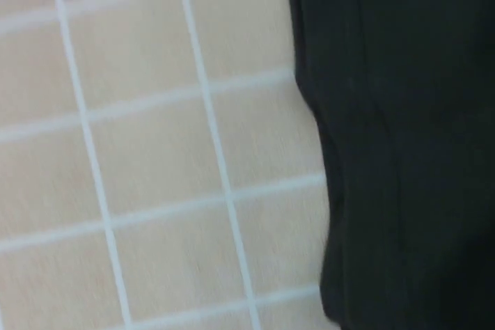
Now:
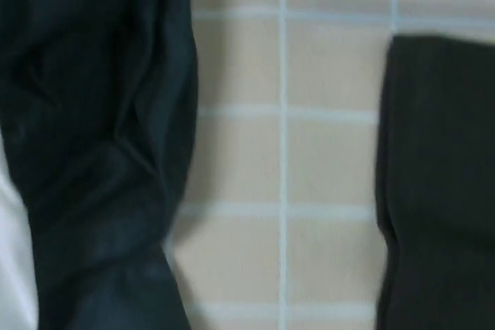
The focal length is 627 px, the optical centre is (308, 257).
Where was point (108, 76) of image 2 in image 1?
out of view
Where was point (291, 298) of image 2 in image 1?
out of view
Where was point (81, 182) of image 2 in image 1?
out of view
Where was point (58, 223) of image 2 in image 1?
out of view
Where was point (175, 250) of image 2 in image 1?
out of view
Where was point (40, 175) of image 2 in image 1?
out of view
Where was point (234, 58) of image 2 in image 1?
out of view
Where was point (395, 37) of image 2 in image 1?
out of view
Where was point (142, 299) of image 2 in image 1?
out of view
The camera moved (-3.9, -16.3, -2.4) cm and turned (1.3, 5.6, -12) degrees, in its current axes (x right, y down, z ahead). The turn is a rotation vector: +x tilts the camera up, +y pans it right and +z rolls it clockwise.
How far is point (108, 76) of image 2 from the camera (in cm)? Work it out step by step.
In image 1: out of view, so can't triangulate
Depth by eye ≈ 24.1 cm
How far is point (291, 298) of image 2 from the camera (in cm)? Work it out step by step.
In image 1: out of view, so can't triangulate
Depth by eye ≈ 25.8 cm
